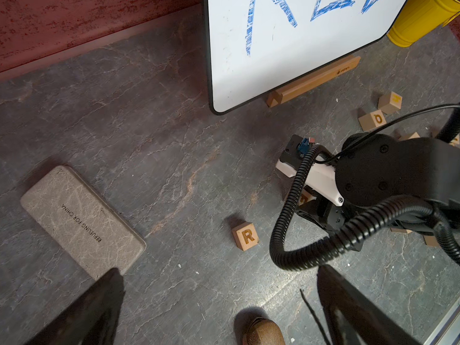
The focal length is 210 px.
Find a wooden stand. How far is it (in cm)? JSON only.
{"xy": [319, 77], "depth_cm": 36.7}
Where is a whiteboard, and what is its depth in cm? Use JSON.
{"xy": [284, 24], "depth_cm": 26.6}
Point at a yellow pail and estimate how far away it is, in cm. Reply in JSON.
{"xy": [432, 8], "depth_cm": 42.3}
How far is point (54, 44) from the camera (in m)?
0.350
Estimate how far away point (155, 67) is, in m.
0.372
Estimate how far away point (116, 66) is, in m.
0.358
